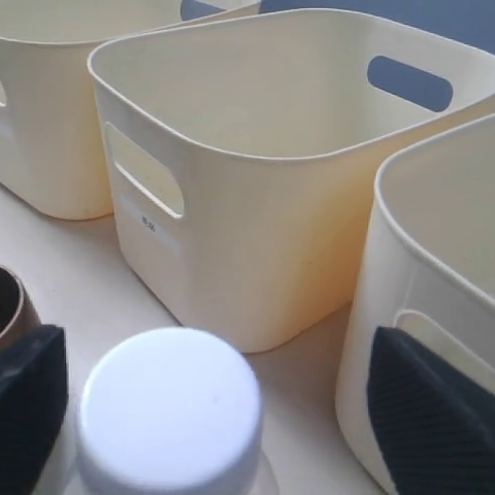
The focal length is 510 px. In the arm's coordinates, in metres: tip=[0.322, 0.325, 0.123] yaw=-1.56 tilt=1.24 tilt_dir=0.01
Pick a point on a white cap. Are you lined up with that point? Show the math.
White cap: pixel (169, 407)
Spot straight below the gripper: (222, 360)
Offset right in the picture ≈ -0.011 m
Offset up in the picture ≈ -0.017 m
Picture right, in the arm's axes = (cos(yaw), sin(yaw)) = (cos(-1.56), sin(-1.56)) = (0.011, -1.000)
Picture up, in the arm's axes = (-sin(yaw), cos(yaw)) = (1.000, 0.011)
Move = offset right × picture right + offset up × picture up = -0.011 × (0.011, -1.000) + (-0.017) × (1.000, 0.011) = (-0.017, 0.011) m
Goal = tip + move = (0.322, 0.325) + (-0.017, 0.011) = (0.305, 0.336) m
Length of the move = √((-0.017)² + 0.011²) = 0.02025 m
Lined up (within 0.02 m)? 0.02025 ≥ 0.02, so no
